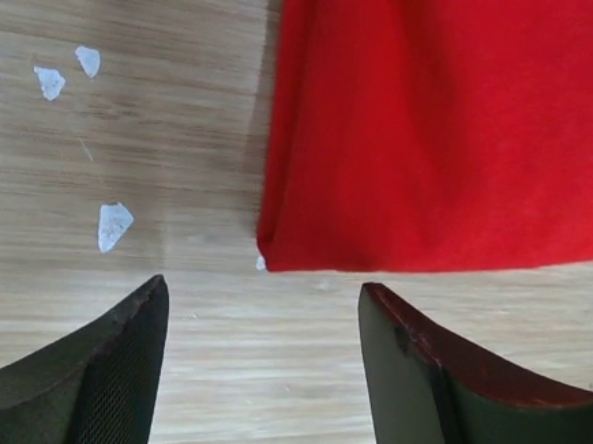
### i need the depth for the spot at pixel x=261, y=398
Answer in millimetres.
199

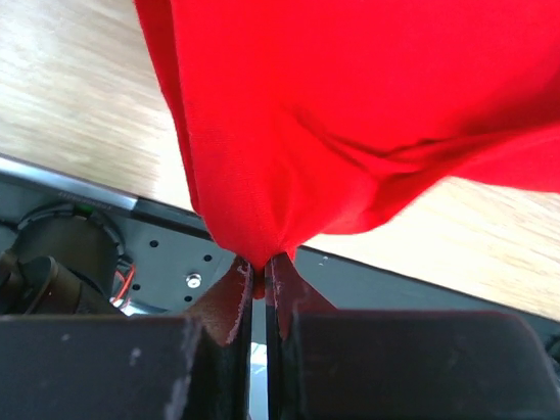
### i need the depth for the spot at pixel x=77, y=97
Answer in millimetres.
230

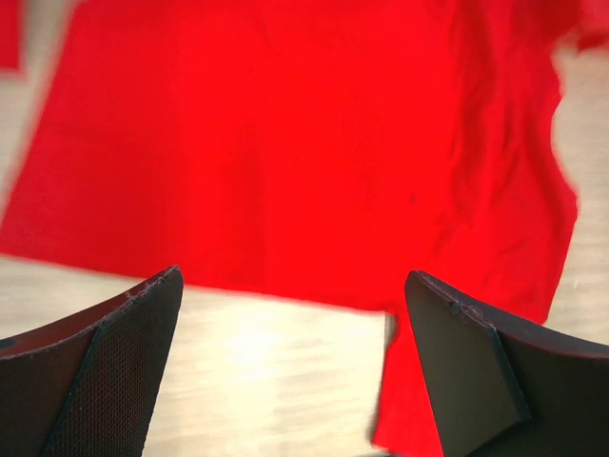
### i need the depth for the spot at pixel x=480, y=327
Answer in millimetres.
91

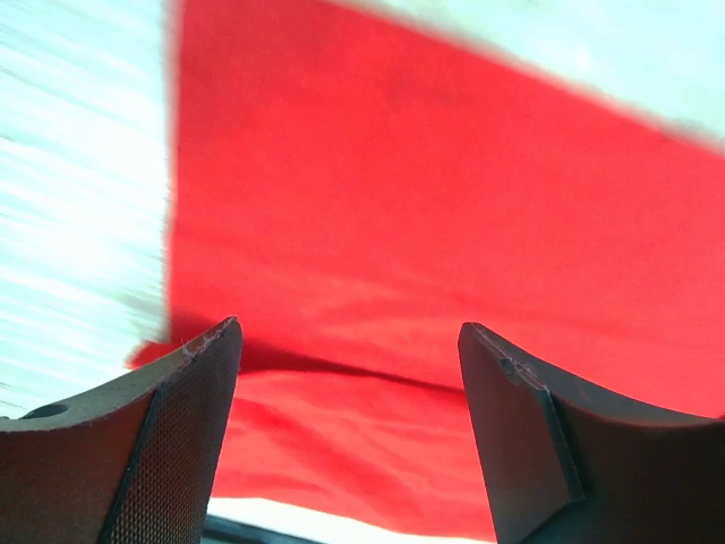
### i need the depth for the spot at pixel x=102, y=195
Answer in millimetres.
218

